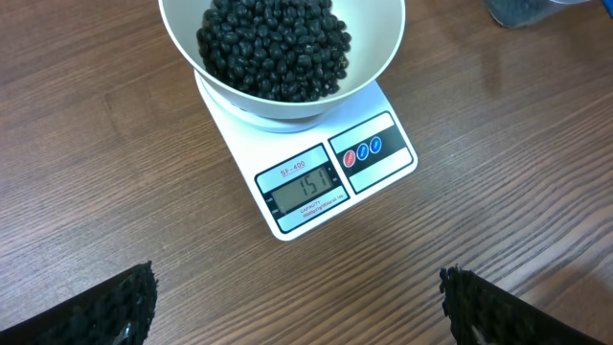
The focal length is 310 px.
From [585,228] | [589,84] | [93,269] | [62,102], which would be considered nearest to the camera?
[93,269]

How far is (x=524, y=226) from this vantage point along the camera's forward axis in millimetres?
313

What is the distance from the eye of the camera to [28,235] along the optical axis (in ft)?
0.803

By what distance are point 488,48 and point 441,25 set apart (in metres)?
0.061

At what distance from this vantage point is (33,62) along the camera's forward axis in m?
0.274

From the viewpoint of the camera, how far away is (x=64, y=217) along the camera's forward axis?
0.252 metres

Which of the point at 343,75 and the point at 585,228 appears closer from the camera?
the point at 343,75

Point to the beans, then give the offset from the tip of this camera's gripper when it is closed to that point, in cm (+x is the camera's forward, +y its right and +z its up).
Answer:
(273,48), offset (14.5, -2.6, 13.0)

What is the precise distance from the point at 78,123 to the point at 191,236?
141mm

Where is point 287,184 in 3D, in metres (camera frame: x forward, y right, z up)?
(0.265, -0.017, -0.010)

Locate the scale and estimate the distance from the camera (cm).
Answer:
(377, 151), 28.5 cm

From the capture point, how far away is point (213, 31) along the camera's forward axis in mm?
243

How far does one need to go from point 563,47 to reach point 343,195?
34.3 centimetres

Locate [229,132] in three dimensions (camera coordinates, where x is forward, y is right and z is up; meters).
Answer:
(0.264, -0.066, 0.034)

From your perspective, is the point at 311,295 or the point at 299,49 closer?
the point at 299,49

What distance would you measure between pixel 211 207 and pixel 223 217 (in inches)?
0.54

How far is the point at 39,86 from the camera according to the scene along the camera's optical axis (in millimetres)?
271

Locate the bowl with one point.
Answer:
(376,58)

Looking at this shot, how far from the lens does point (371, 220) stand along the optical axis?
290 mm

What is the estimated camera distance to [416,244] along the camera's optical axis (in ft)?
0.957
